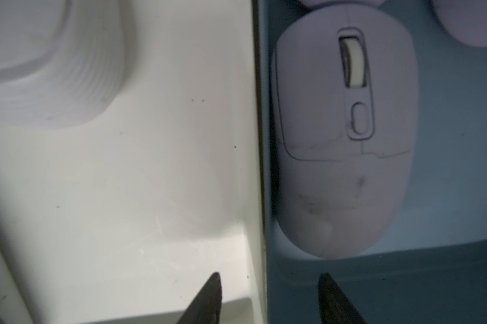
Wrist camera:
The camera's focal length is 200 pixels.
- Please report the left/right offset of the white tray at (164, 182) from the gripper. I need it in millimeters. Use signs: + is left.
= 54
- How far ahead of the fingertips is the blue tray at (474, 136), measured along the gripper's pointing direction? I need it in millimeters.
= 52
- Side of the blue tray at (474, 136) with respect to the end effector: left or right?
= right
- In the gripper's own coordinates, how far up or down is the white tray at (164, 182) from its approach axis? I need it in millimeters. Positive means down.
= -38
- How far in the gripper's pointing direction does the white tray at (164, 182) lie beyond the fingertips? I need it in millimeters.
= 27
